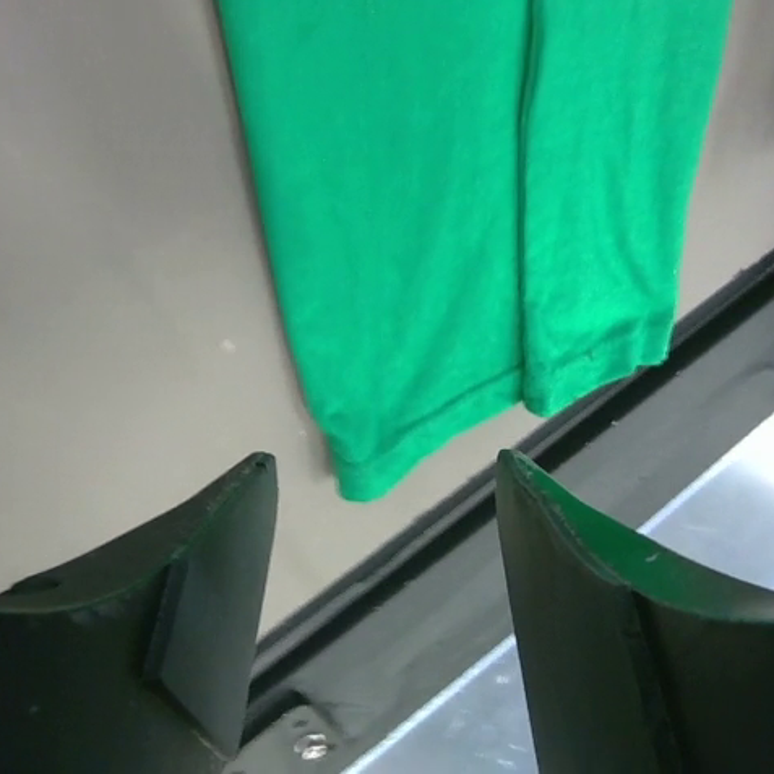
1. How big is the sideways gap from the hand to the green cloth located at <474, 161>, and which way?
Roughly 32 mm right.
